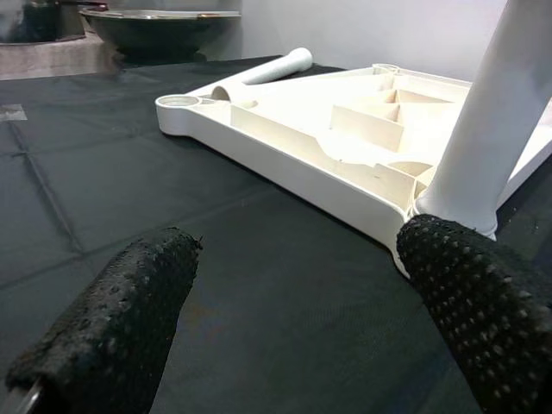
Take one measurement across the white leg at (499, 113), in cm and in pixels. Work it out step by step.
True size ≈ 3.8 cm
Edge pixels: (466, 100), (534, 128)
Size in pixels = √((534 − 466)² + (128 − 100)²) = 74 px
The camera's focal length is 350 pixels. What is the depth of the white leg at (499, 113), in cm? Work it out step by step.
Depth = focal length × true size ÷ size in pixels = 350 × 3.8 ÷ 74 = 18.0 cm
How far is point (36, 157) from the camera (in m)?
0.34
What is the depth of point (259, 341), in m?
0.17
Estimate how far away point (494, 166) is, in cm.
19.8
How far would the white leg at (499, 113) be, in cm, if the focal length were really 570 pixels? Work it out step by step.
Depth = focal length × true size ÷ size in pixels = 570 × 3.8 ÷ 74 = 29.3 cm
